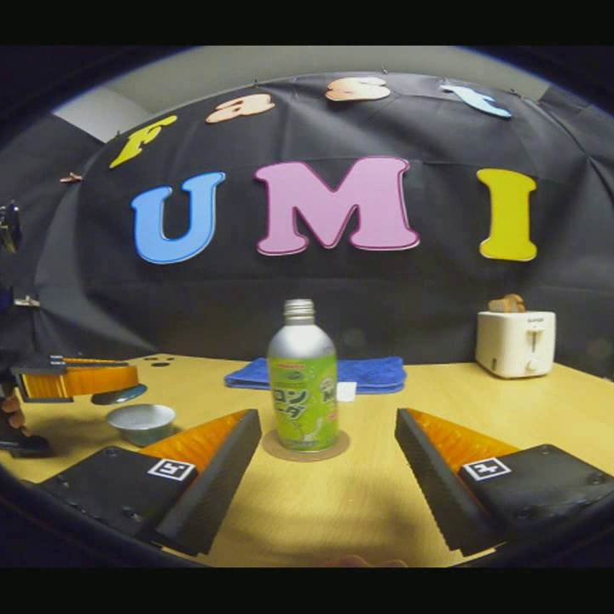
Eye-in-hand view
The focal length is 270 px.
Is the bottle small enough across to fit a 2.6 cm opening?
nope
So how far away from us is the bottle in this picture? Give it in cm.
approximately 22.3 cm
